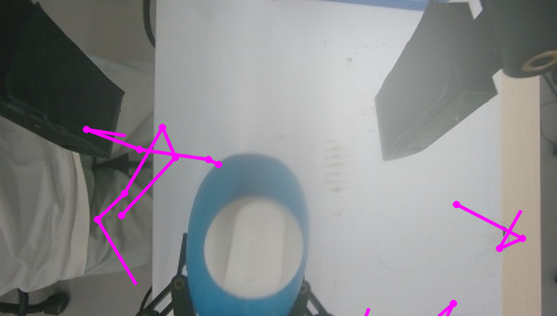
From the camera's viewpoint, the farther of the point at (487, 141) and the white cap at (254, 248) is the point at (487, 141).
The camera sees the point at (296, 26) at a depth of 38.4 cm.
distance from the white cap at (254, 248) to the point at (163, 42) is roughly 34.5 cm
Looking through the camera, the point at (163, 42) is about 36.0 cm away.
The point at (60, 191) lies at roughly 41.3 cm from the camera.
